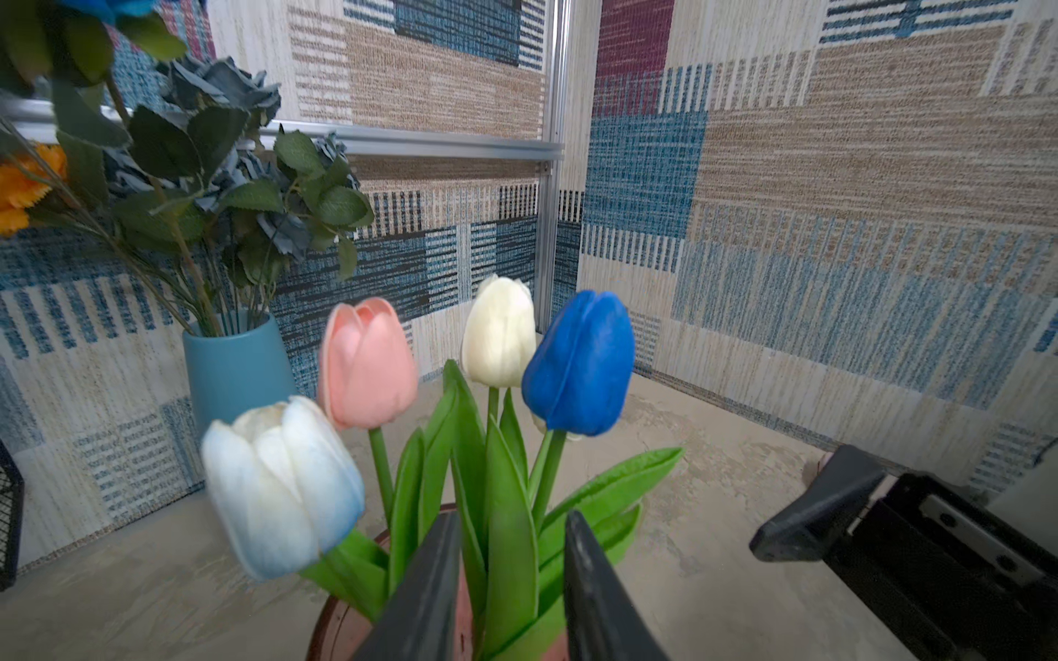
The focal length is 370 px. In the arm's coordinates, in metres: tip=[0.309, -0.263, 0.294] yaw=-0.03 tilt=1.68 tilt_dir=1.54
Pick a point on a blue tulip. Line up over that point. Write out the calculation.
Blue tulip: at (577, 364)
Where the gripper would land: below the picture
Gap right in the picture ≈ 0.022 m
Gap up in the picture ≈ 0.029 m
Picture right, in the arm's axes = (cos(yaw), sin(yaw)) = (cos(-0.03), sin(-0.03)) = (1.000, -0.030)
Picture up, in the arm's axes = (-sin(yaw), cos(yaw)) = (0.030, 1.000)
Move = gap right · picture right + gap up · picture up = 0.022 · (1.000, -0.030) + 0.029 · (0.030, 1.000) = (0.023, 0.028) m
Target = tip + move = (0.309, -0.263) + (0.023, 0.028) = (0.332, -0.235) m
Length of the move = √(0.023² + 0.028²) = 0.036 m
Lined up to begin with (within 0.02 m)? 0.036 ≥ 0.02, so no
